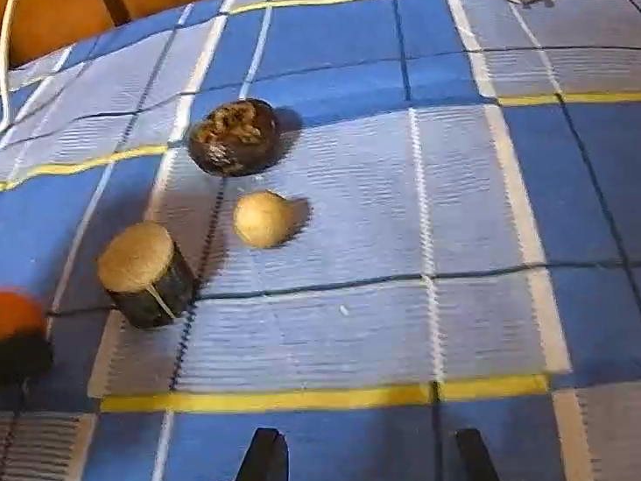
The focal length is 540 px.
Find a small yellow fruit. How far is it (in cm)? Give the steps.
Position in the image: (263, 219)
Edge pixels: (233, 219), (294, 219)
Apparent size = 294 - 233 = 61 px
Real size ≈ 2.5 cm
Distance = focal length · real size / apparent size = 540 · 2.5 / 61 = 22.1 cm
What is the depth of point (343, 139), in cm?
25.5
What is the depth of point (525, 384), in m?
0.166
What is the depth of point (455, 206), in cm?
21.7
